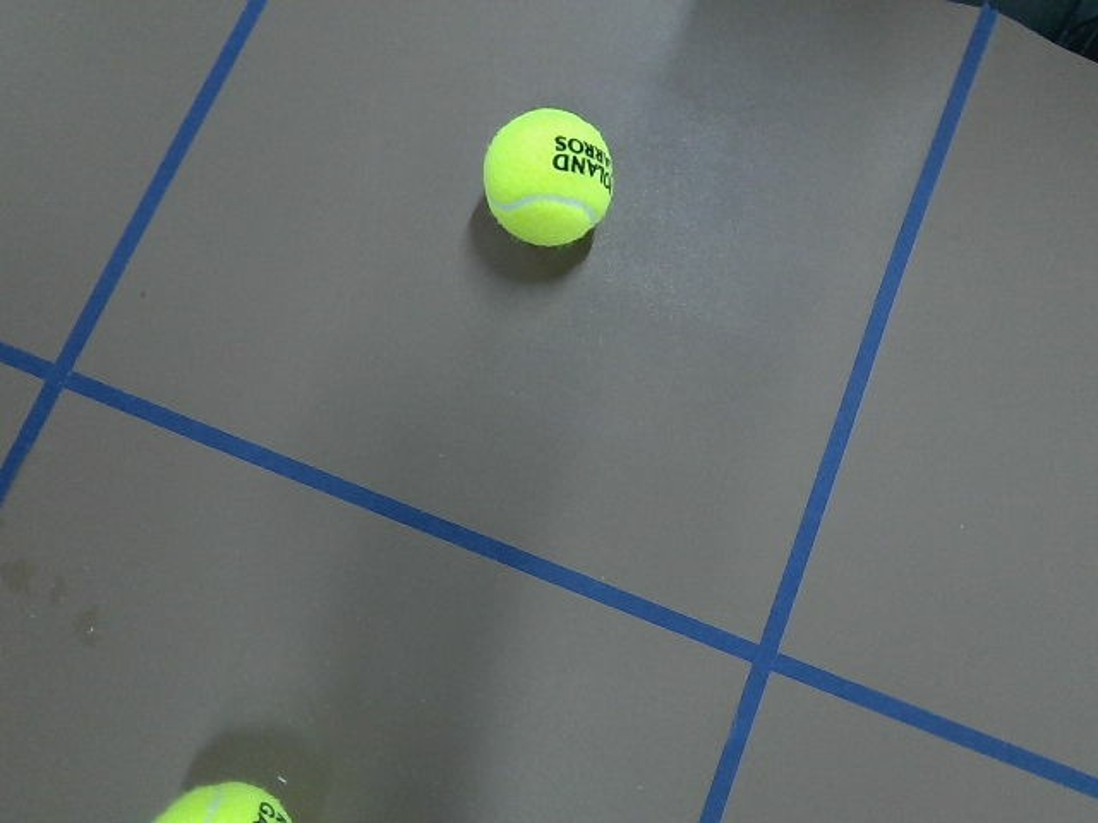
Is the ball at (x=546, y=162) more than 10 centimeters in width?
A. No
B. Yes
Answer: A
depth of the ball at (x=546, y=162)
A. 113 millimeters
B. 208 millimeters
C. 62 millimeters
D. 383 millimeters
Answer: D
